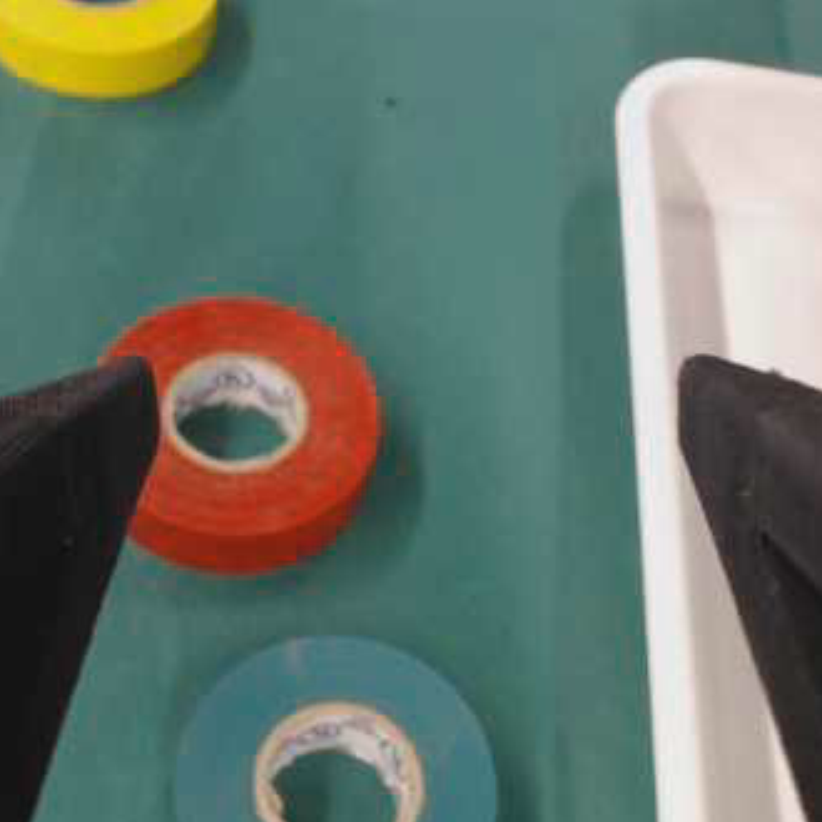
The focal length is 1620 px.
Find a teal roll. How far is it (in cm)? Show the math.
Position in the image: (330, 765)
Endpoints: (178, 749), (491, 749)
Size in the image = 491 − 178 = 313 px
True size ≈ 6.8 cm
Distance = focal length × true size ÷ size in the image = 1620 × 6.8 ÷ 313 = 35.2 cm
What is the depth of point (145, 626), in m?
0.372
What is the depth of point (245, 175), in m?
0.461
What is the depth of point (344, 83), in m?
0.491
